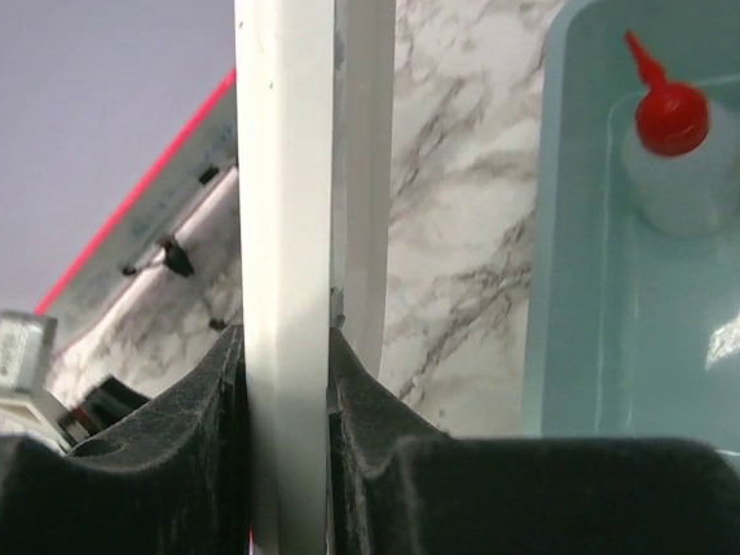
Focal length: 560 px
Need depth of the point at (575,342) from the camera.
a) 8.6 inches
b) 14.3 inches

b) 14.3 inches

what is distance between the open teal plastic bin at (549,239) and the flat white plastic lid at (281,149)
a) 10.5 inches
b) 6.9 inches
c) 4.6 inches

a) 10.5 inches

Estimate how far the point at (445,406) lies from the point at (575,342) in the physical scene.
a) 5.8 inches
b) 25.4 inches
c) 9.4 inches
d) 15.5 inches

a) 5.8 inches

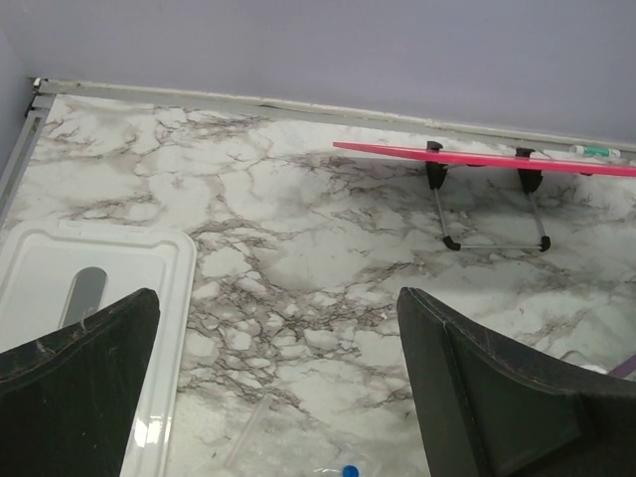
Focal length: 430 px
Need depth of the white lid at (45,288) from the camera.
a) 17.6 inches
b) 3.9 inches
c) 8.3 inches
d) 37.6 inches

a) 17.6 inches

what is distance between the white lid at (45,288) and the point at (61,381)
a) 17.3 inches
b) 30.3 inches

a) 17.3 inches

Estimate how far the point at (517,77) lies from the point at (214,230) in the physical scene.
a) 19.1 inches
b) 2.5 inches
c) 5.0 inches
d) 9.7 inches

a) 19.1 inches

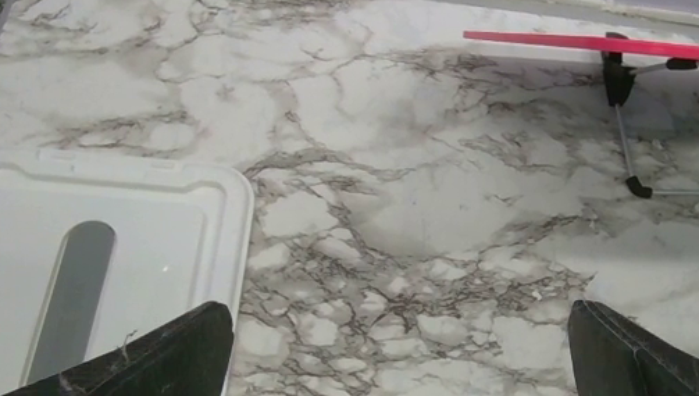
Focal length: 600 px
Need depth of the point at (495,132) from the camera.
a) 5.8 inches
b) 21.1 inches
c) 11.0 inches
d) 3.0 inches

b) 21.1 inches

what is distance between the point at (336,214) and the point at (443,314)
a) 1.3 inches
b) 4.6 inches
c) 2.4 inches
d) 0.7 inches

b) 4.6 inches

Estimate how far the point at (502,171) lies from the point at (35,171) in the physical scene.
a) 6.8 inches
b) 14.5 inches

b) 14.5 inches

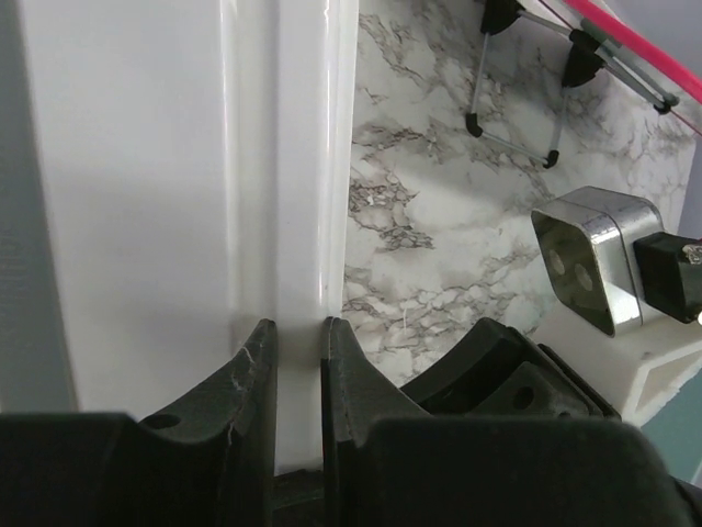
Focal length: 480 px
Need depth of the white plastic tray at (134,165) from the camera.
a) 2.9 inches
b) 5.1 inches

b) 5.1 inches

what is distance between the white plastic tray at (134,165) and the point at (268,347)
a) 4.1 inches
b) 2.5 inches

b) 2.5 inches

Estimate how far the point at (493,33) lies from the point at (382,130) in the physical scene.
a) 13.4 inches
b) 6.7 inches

b) 6.7 inches

